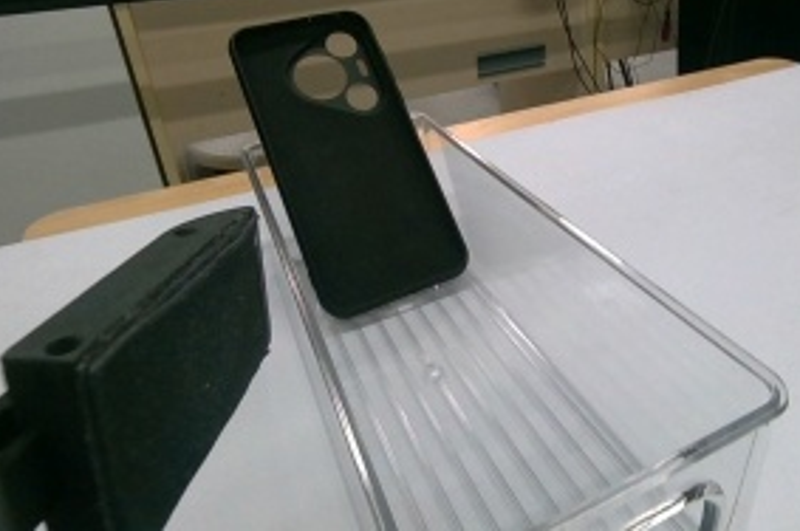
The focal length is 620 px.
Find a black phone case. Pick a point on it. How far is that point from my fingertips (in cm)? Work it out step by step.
Where the fingertips would meet: pixel (542, 231), depth ≈ 11.4 cm
Black phone case: pixel (363, 196), depth ≈ 31.8 cm
Forward = object depth − fingertip depth = 31.8 − 11.4 = 20.4 cm
Right of the fingertips ≈ -7.5 cm
Down from the fingertips ≈ -0.5 cm
Total distance = √(forward² + right² + down²) = √(20.4² + (-7.5)² + (-0.5)²) = 21.7 cm
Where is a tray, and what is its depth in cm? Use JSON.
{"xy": [549, 405], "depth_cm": 24.4}
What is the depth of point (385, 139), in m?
0.333
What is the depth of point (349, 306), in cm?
29.5
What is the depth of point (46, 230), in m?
0.441
